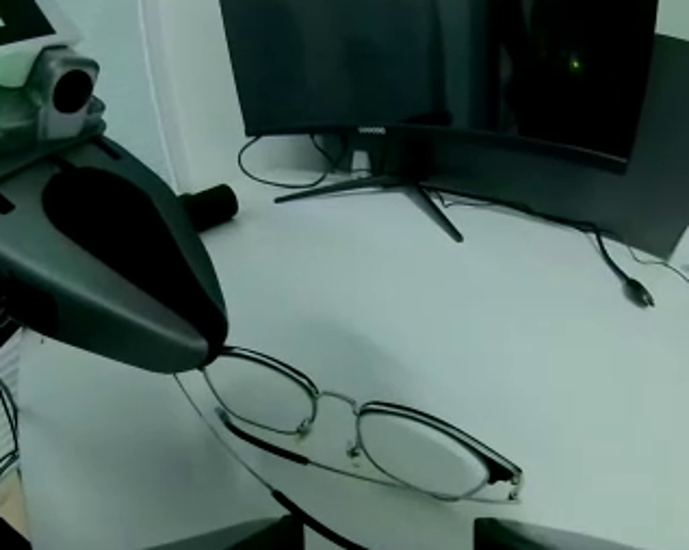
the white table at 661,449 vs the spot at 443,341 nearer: the white table at 661,449
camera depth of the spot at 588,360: 0.191 metres
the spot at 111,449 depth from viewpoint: 0.175 metres
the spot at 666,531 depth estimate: 0.081 metres
